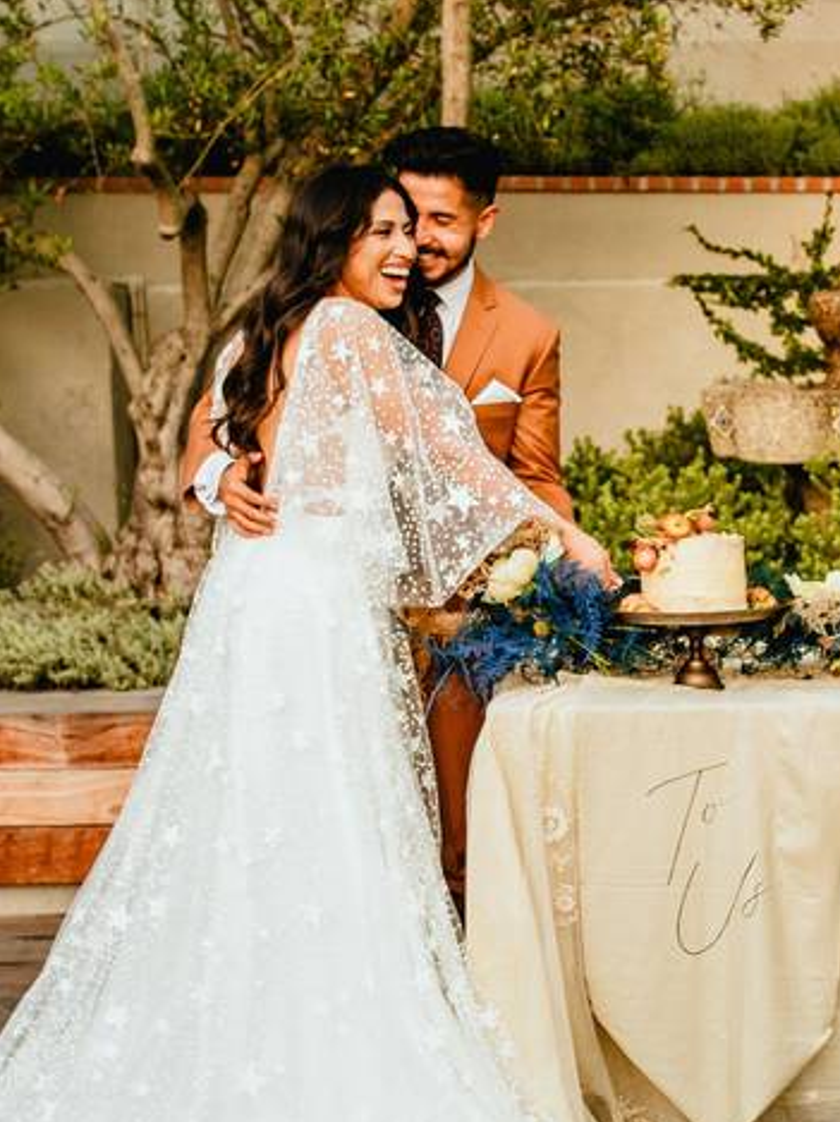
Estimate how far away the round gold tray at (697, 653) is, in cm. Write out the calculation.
Edges: (616, 615), (773, 615)
True size ~ 27.3 cm
Size in the image = 773 - 616 = 157 px
Focal length ~ 1930 px
Distance from the camera = focal length * true size / size in the image = 1930 * 27.3 / 157 = 335.6 cm
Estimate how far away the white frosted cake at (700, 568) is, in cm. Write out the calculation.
Edges: (640, 578), (747, 577)
True size ~ 18.6 cm
Size in the image = sqrt((747 - 640)**2 + (578 - 577)**2) = 107 px
Distance from the camera = focal length * true size / size in the image = 1930 * 18.6 / 107 = 335.5 cm
